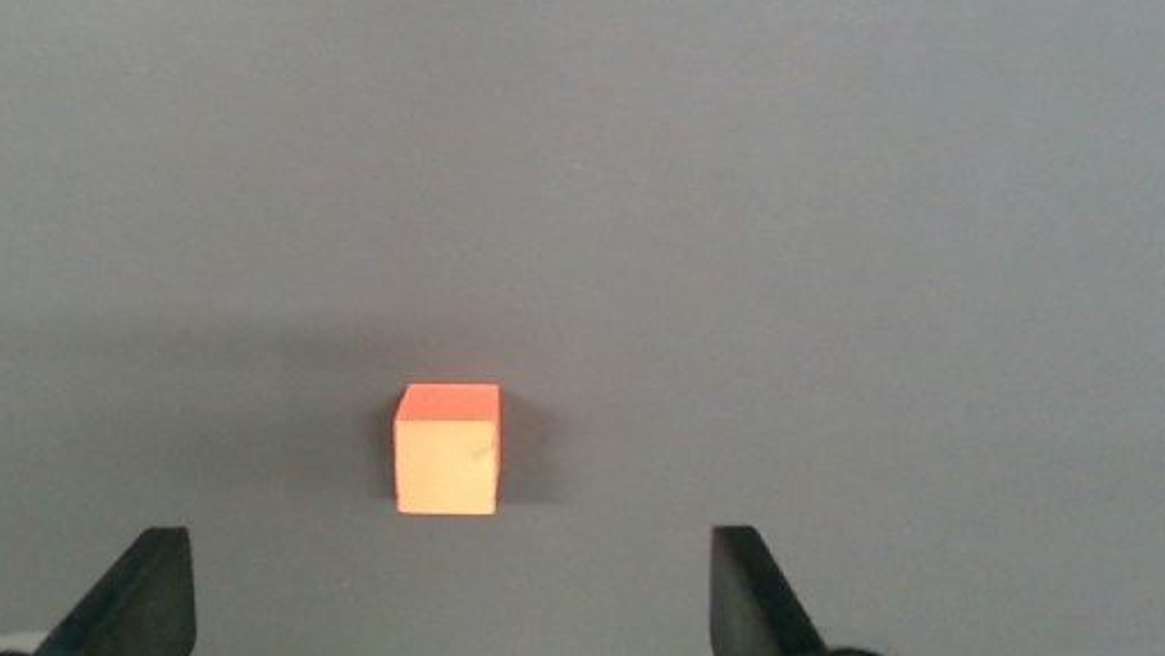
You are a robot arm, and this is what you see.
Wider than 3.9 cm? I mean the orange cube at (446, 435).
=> yes
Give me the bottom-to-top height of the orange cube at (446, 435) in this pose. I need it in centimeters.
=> about 5.4 cm
